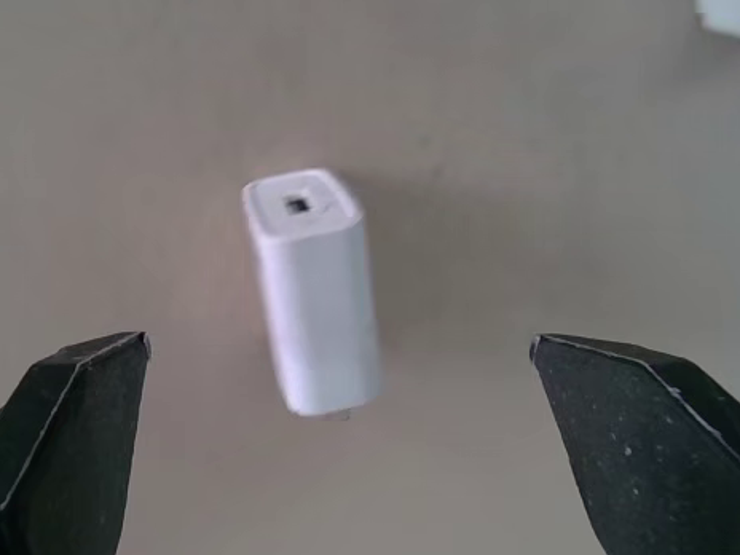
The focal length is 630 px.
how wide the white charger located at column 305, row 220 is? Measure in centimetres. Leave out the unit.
2.1

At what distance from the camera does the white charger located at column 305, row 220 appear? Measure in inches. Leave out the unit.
4.7

